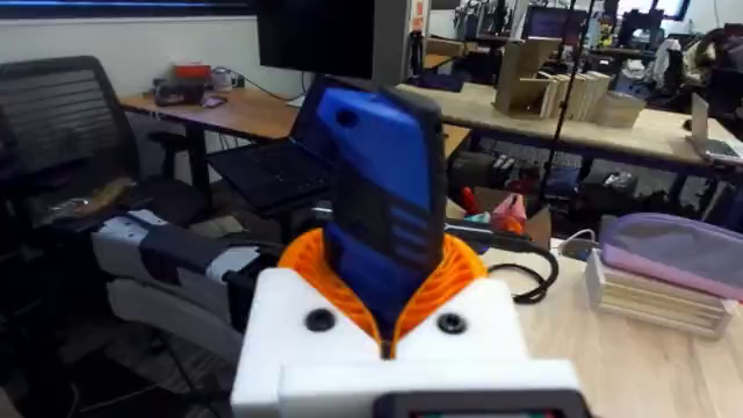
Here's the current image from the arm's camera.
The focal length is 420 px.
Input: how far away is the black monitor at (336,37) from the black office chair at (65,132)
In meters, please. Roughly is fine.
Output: 1.11m
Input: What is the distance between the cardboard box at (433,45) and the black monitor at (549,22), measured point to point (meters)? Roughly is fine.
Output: 1.25m
